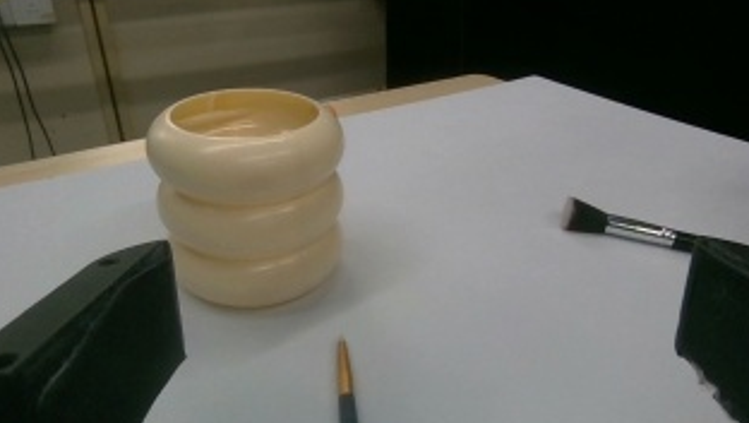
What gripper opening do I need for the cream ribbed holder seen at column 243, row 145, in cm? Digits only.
9.7

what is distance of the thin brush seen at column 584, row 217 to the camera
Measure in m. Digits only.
0.368

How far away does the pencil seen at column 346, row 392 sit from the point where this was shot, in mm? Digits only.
236

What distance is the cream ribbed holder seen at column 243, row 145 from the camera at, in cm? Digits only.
24.3

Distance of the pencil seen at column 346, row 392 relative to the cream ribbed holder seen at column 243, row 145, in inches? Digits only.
4.9

